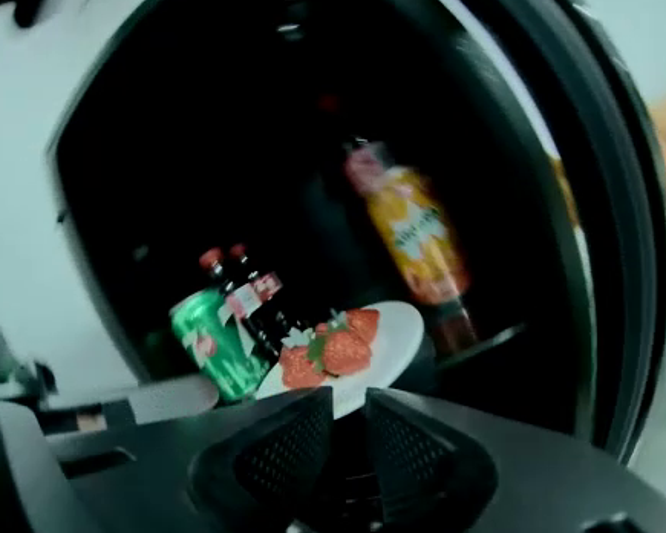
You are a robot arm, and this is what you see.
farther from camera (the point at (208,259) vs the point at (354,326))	the point at (208,259)
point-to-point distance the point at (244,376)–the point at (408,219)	8.3 in
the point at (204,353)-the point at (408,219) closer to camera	the point at (408,219)
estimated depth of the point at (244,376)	8.3 in
